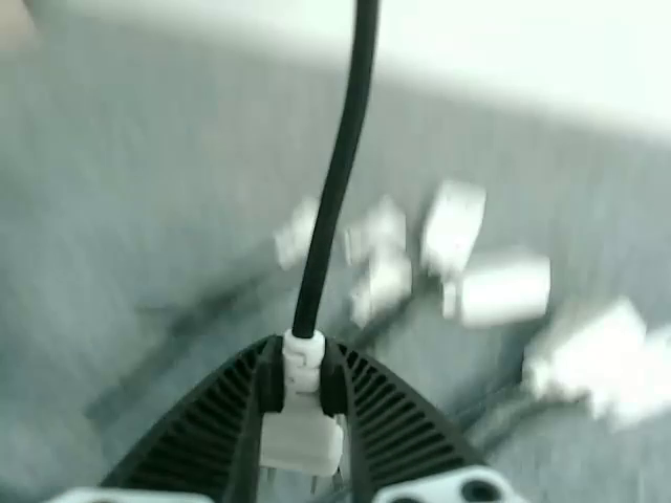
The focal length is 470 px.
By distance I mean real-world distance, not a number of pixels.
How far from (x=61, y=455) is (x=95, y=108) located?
26.2 cm

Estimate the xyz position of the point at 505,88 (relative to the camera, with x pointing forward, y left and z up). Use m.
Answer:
(0.399, -0.131, 0.137)

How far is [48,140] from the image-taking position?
347mm

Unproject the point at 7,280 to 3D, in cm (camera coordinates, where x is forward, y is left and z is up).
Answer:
(27.7, 20.0, -1.7)

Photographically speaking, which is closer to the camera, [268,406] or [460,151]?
[268,406]

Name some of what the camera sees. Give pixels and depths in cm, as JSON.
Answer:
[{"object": "plug", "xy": [302, 439], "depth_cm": 13.0}]

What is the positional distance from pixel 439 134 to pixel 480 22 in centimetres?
10.1

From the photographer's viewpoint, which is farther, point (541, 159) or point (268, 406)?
point (541, 159)

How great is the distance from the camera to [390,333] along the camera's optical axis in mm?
260

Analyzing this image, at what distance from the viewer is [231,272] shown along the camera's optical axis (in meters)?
0.282

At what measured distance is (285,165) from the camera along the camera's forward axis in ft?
1.106

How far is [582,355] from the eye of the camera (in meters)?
0.215

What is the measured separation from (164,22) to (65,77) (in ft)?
0.345

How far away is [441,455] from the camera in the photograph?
82mm

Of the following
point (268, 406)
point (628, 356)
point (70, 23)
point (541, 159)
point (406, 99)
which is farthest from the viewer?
point (70, 23)

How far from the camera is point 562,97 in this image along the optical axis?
38.8cm

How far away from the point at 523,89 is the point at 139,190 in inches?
12.25

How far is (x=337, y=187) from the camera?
11.6cm
